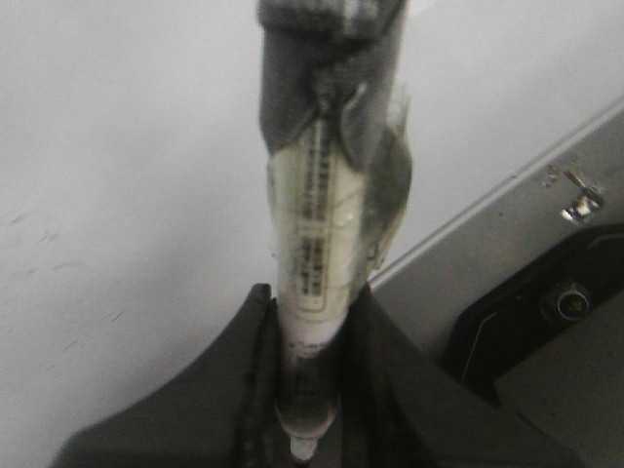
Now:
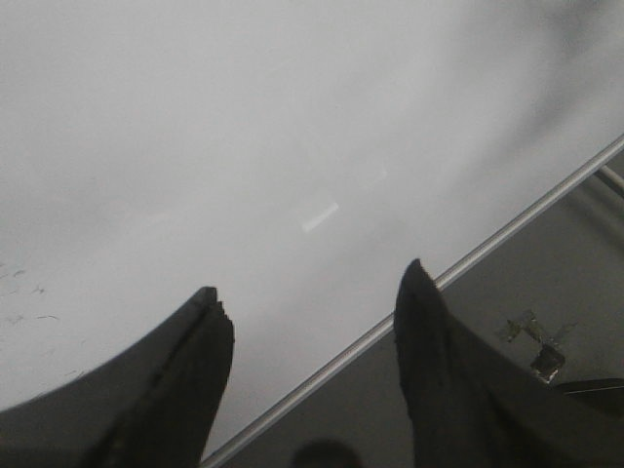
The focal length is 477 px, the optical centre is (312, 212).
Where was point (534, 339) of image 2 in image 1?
[574, 183]
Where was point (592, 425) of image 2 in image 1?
on the gripper
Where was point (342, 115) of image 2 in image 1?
out of view
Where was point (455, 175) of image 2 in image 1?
[588, 31]
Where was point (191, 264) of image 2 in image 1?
[243, 181]
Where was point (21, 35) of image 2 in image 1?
out of view
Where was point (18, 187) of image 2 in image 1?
out of view
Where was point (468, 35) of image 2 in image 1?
out of view
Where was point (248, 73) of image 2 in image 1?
out of view
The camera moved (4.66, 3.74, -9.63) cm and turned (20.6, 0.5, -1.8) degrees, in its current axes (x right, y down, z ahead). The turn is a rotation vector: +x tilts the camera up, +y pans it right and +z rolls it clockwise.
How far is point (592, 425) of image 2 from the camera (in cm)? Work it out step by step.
Same point in image 1: it moves with the camera, so can't triangulate
Estimated depth: about 6.7 cm
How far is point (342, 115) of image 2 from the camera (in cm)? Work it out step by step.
Same point in image 1: out of view, so can't triangulate
Estimated depth: about 35.2 cm
